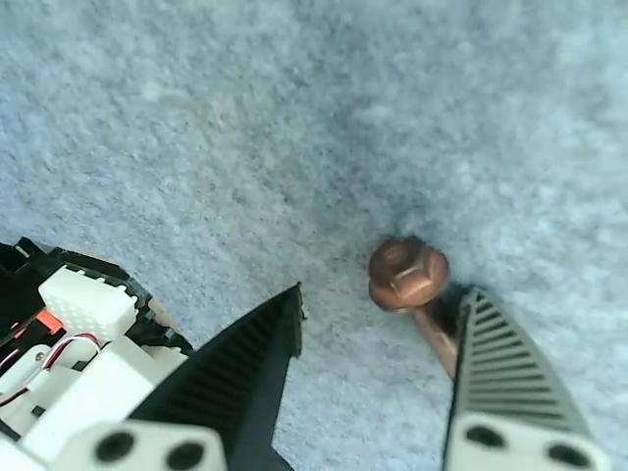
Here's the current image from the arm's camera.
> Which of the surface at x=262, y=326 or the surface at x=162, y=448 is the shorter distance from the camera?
The surface at x=162, y=448
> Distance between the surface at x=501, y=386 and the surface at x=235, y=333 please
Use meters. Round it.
Around 0.06 m
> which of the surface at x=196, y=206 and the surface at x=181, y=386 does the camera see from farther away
The surface at x=196, y=206
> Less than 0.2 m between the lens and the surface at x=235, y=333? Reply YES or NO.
YES
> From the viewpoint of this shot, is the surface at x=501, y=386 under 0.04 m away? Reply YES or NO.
NO
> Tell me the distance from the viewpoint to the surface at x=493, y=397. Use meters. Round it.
Around 0.08 m
